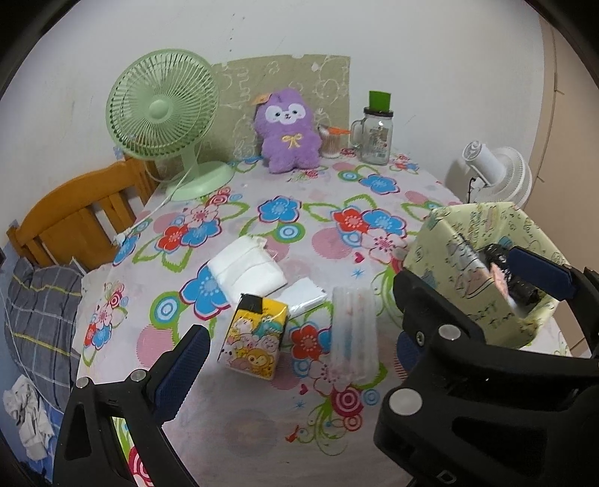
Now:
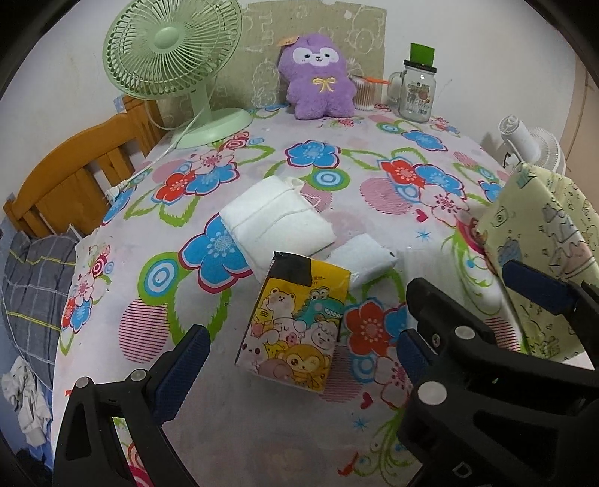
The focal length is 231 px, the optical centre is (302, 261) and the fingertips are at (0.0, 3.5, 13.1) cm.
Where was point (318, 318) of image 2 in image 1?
[266, 333]
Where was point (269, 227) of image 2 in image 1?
[240, 275]
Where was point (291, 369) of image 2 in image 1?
[250, 364]
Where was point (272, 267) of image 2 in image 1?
[240, 303]
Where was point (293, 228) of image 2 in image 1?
[256, 276]
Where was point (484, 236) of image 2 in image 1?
[410, 269]
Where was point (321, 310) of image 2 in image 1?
[267, 328]
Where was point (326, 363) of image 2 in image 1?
[271, 360]
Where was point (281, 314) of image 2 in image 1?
[244, 331]
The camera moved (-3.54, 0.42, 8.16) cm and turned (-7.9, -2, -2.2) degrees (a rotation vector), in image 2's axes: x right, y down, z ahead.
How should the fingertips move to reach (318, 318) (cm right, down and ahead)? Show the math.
Same point in image 1: (266, 333)
Lens distortion: small
Corrected for the turn = (266, 333) rotated by (7.9, 2, 2.2) degrees = (273, 298)
Parallax in x = 273 - 318 = -45 px
Pixels from centre = 273 - 302 = -29 px
Depth = (focal length * move right - pixels from centre * move ahead) / parallax = (231 * (-3.54) - (-29) * 8.16) / (-45) = (-817.74 - (-236.64)) / (-45) = -581.1 / (-45) = 12.9 cm
Right of the camera = (x - centre x) * depth / focal length = (318 - 302) * 12.9 / 231 = 0.9 cm
Down from the camera = (y - centre y) * depth / focal length = (318 - 261) * 12.9 / 231 = 3.2 cm
Offset = (right, down, depth) - fingertips = (0.9, 3.2, 12.9) - (0.0, 3.5, 13.1) = (0.9, -0.3, -0.2) cm
Would closing now pinch that exact spot? yes
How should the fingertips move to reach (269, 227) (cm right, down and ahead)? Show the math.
Same point in image 1: (240, 275)
Lens distortion: too large to triangulate
Depth by eye ~ 17.3 cm
Right of the camera = (x - centre x) * depth / focal length = (269 - 302) * 17.3 / 231 = -2.5 cm
Down from the camera = (y - centre y) * depth / focal length = (227 - 261) * 17.3 / 231 = -2.5 cm
Offset = (right, down, depth) - fingertips = (-2.5, -2.5, 17.3) - (0.0, 3.5, 13.1) = (-2.5, -6.0, 4.2) cm
Would closing now pinch that exact spot? no
